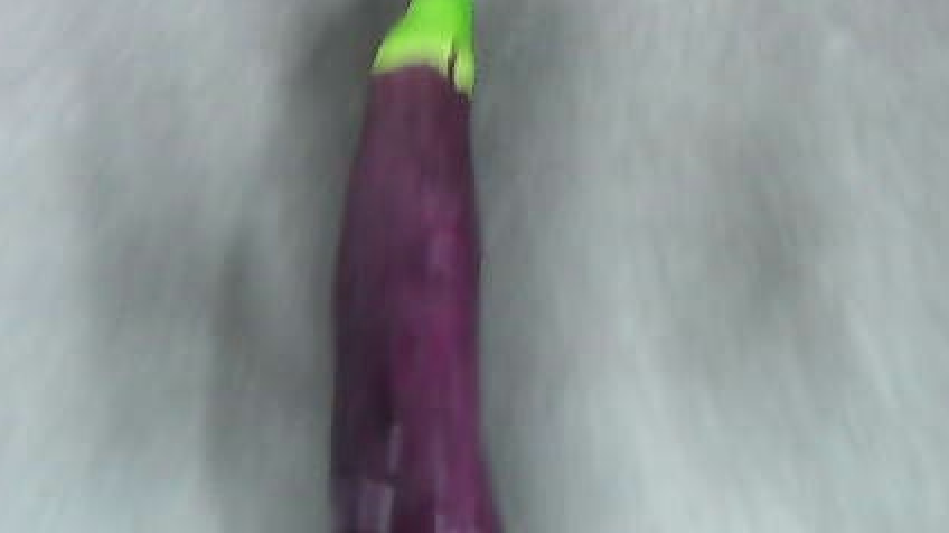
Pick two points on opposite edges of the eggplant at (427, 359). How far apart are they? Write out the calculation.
Physical span ≈ 3.1 cm
Endpoints: (336, 366), (477, 356)
Span in pixels = sqrt((477 - 336)^2 + (366 - 356)^2) = 141 px
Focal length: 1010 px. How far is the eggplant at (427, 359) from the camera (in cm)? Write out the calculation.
Depth = focal length * physical span / span in pixels = 1010 * 3.1 / 141 = 22.2 cm
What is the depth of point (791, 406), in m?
0.25
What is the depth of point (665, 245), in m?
0.25
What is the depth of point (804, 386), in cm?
24.8
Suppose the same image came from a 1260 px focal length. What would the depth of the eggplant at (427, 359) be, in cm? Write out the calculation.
Depth = focal length * physical span / span in pixels = 1260 * 3.1 / 141 = 27.7 cm
